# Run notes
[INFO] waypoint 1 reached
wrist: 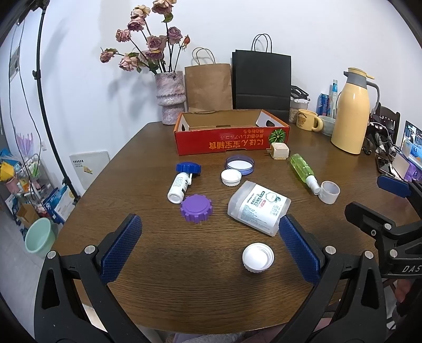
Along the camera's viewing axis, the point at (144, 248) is 20.6 cm out.
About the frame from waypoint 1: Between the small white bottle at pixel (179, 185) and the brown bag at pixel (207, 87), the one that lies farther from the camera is the brown bag.
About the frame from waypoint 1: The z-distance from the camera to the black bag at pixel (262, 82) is 59.1 cm.
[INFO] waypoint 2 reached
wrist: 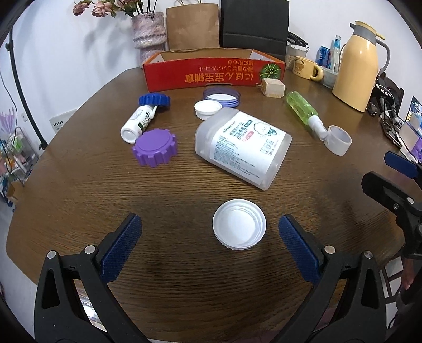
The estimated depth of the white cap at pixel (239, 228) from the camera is 11.3 cm.
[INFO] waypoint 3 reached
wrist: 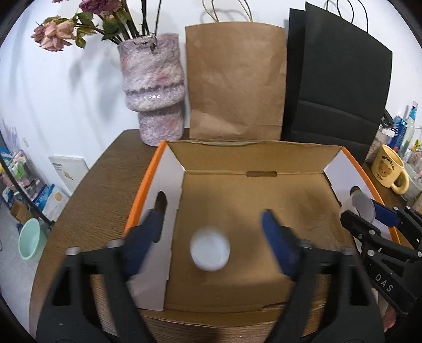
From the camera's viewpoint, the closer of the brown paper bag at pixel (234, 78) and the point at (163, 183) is the point at (163, 183).
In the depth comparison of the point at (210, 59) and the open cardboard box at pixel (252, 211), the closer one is the open cardboard box at pixel (252, 211).
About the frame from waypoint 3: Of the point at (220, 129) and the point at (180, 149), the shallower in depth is the point at (180, 149).
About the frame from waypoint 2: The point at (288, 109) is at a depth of 27.2 cm.
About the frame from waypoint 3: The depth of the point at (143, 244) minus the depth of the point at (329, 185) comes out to -17.2 cm.
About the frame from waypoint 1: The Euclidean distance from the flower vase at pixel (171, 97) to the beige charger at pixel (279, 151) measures 47.7 cm.
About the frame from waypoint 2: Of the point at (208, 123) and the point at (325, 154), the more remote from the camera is the point at (325, 154).
